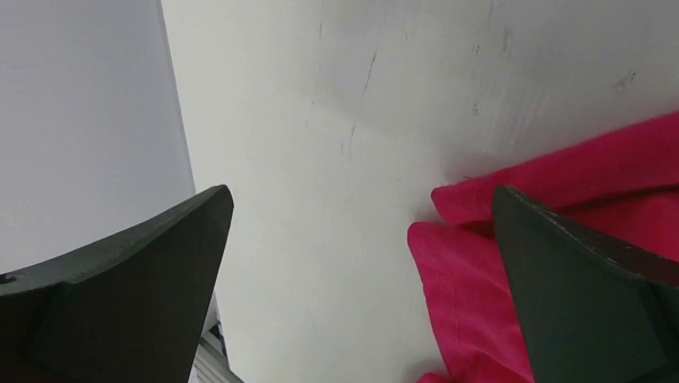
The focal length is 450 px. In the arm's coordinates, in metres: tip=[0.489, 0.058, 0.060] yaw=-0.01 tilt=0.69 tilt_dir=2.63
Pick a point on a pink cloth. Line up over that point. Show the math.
Pink cloth: at (645, 181)
Spot straight below the gripper: (423, 138)
Error right in the picture ≈ 0.077 m
Error up in the picture ≈ 0.016 m (measured parallel to the ground, though from here the point appears below the landing spot)
Picture right, in the arm's axes = (cos(yaw), sin(yaw)) = (cos(-0.01), sin(-0.01)) = (1.000, -0.010)
Picture up, in the arm's axes = (-sin(yaw), cos(yaw)) = (0.010, 1.000)
Move = error right × picture right + error up × picture up = 0.077 × (1.000, -0.010) + 0.016 × (0.010, 1.000) = (0.077, 0.015) m
Target = tip + move = (0.489, 0.058) + (0.077, 0.015) = (0.566, 0.073) m
Distance to move = √(0.077² + 0.015²) = 0.078 m
Lined up already (within 0.02 m)? 0.078 ≥ 0.02, so no
